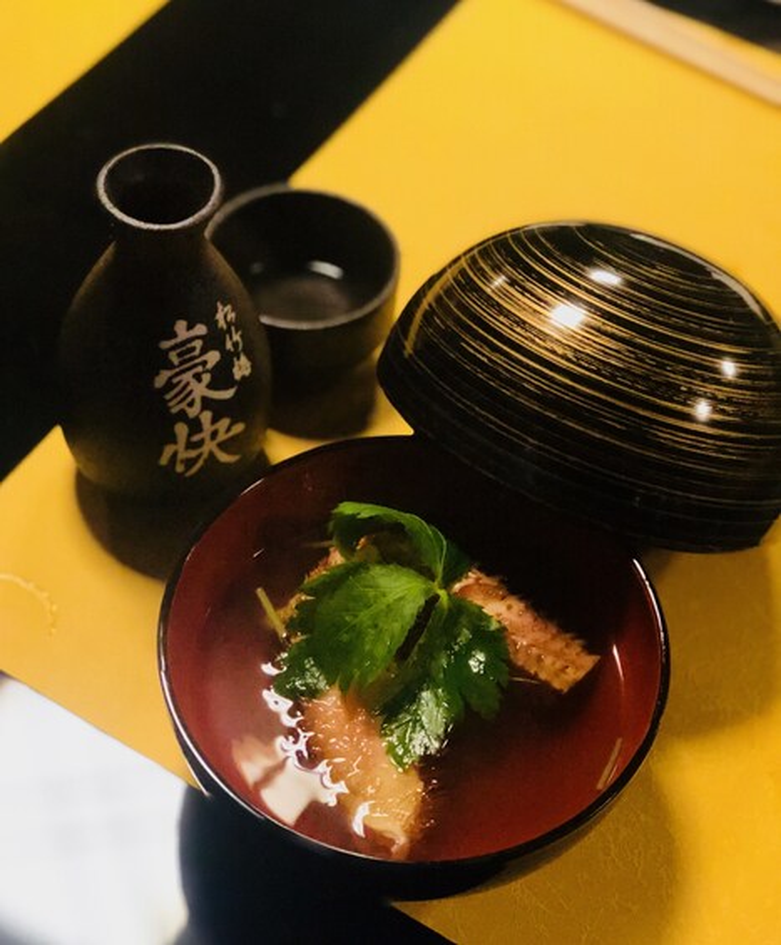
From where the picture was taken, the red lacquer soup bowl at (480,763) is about 414 mm away.
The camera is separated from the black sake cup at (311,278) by 546 mm.
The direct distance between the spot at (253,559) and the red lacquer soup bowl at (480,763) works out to 79 mm.
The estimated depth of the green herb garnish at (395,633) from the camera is 394 mm.
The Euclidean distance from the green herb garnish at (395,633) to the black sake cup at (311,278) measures 184 mm.
